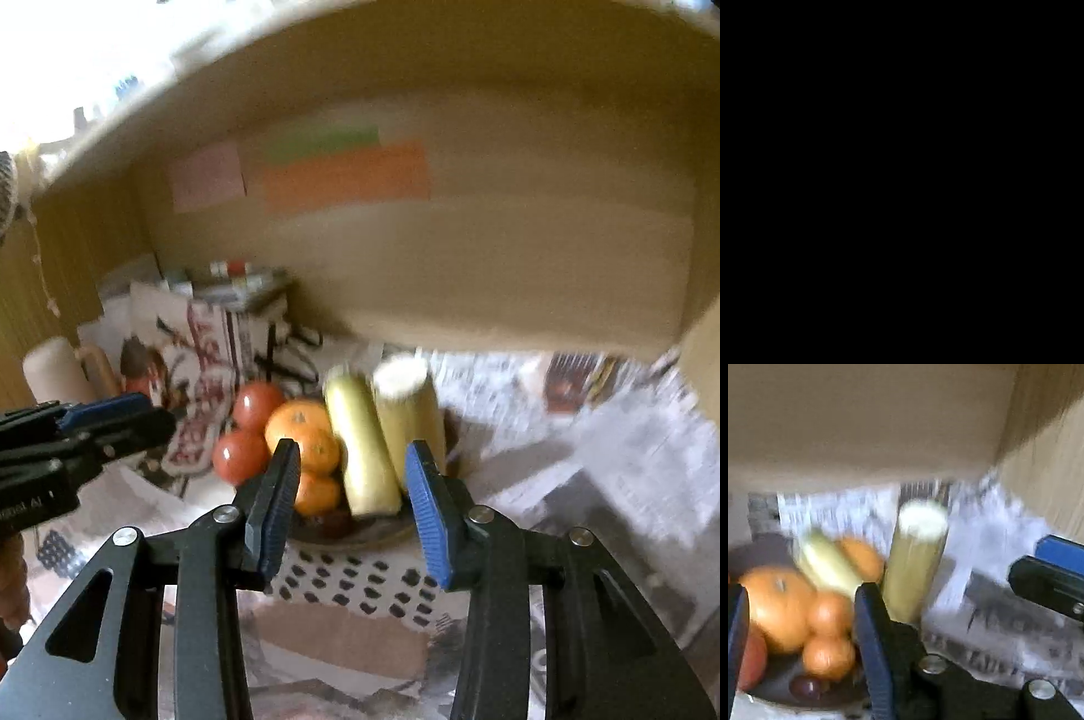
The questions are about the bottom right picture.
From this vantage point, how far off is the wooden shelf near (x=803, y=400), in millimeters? 376 millimeters
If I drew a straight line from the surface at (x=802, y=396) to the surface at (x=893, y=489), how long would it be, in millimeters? 184 millimeters
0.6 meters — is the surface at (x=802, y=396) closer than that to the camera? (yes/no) yes
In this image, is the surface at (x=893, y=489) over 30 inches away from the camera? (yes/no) no
